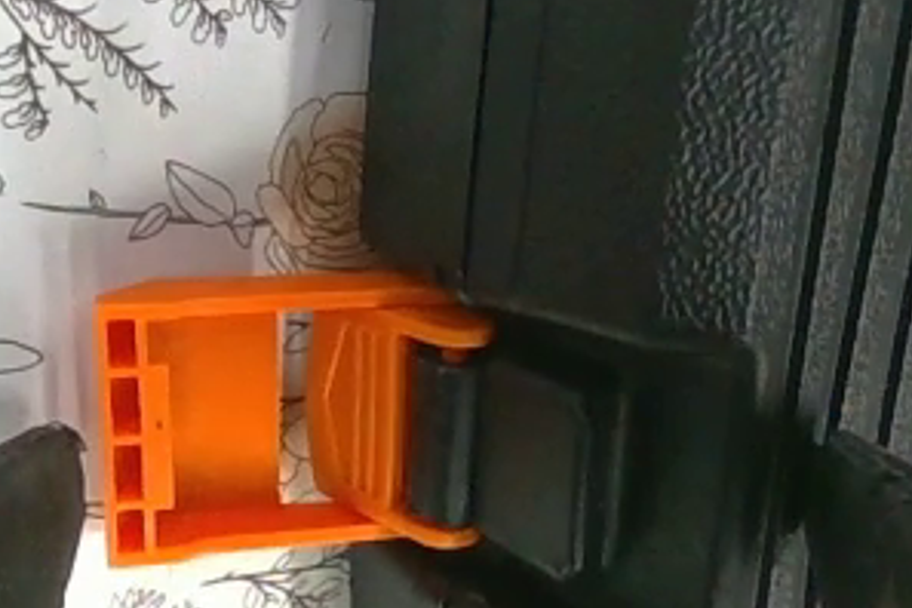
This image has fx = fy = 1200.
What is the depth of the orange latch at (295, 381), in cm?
16.2
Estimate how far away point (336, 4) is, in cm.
16.2
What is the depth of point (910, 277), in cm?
15.0
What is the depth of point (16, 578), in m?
0.129
